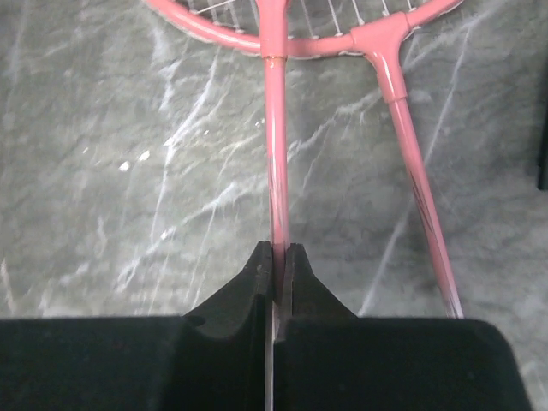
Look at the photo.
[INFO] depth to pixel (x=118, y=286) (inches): 7.3
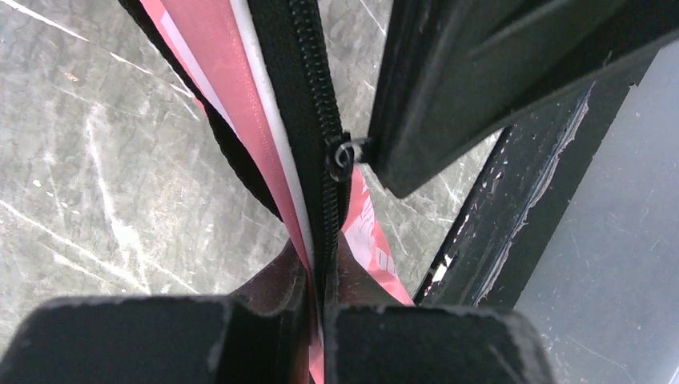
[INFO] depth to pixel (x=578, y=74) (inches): 2.9
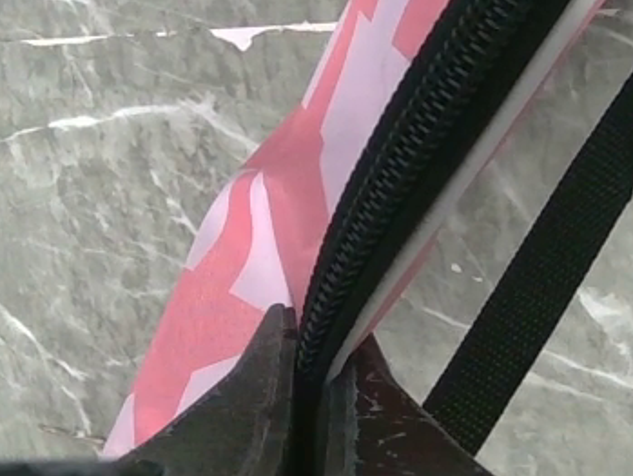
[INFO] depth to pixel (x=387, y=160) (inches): 4.3
